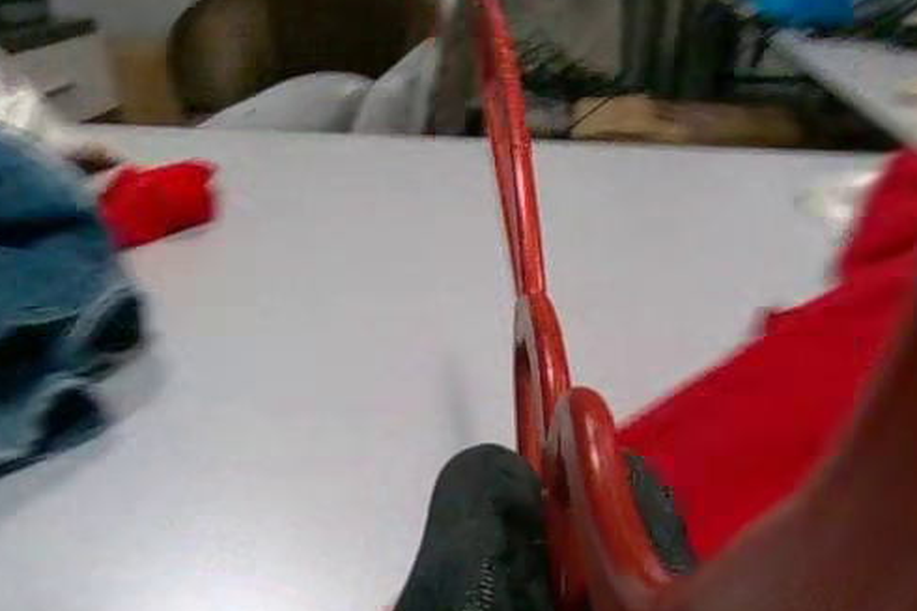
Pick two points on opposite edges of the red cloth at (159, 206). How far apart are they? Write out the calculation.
Physical size ≈ 5.1 cm
Opposite edges: (156, 168), (162, 237)
Size in pixels = √((162 − 156)² + (237 − 168)²) = 69 px
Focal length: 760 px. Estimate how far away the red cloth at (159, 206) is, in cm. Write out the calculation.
Distance = focal length × physical size / size in pixels = 760 × 5.1 / 69 = 56.2 cm
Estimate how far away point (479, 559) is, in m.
0.068
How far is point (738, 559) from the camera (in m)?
0.061
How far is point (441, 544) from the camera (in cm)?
7.1
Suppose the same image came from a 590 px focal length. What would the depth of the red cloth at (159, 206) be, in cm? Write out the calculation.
Distance = focal length × physical size / size in pixels = 590 × 5.1 / 69 = 43.6 cm
